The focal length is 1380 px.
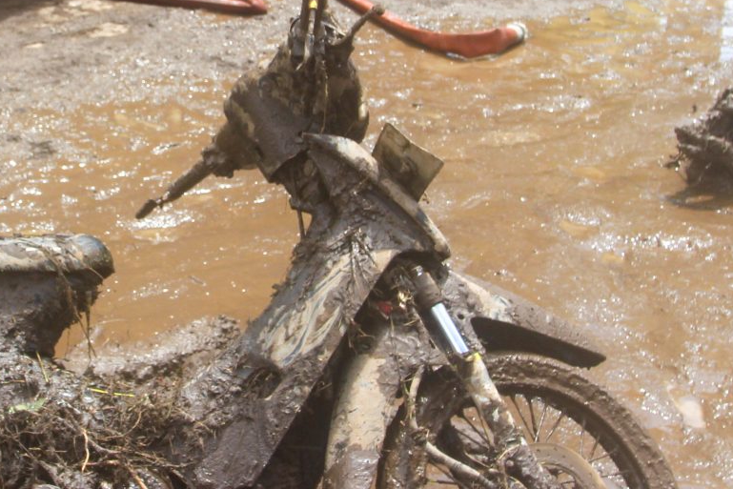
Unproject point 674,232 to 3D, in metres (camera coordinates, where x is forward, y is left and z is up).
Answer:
(5.59, -1.17, 0.06)

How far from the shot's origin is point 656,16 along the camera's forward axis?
8.10m

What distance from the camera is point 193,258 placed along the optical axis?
5.07m

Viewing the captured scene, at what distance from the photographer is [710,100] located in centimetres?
695

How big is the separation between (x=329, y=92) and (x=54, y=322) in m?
0.87

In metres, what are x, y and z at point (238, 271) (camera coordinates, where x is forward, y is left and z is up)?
(4.99, 0.46, -0.10)

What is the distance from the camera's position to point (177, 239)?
5.21 m

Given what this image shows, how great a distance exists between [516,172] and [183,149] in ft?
4.64

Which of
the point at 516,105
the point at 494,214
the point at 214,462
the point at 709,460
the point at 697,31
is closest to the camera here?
the point at 214,462

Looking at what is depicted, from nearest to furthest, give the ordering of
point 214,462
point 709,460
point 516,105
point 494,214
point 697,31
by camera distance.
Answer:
point 214,462, point 709,460, point 494,214, point 516,105, point 697,31

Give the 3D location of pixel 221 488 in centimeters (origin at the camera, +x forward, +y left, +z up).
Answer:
(319, 33, -55)

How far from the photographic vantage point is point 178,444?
322 centimetres

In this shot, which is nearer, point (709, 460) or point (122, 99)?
point (709, 460)

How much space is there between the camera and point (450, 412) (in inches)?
130

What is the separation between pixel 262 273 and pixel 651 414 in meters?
1.41

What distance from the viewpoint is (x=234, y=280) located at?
4.92 metres

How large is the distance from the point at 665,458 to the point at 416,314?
1.01m

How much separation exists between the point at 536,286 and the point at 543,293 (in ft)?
0.16

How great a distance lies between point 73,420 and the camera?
3.14m

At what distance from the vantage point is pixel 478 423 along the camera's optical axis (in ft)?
11.0

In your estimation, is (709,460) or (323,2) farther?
(709,460)

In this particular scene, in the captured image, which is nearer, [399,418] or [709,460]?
[399,418]

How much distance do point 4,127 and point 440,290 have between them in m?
3.24
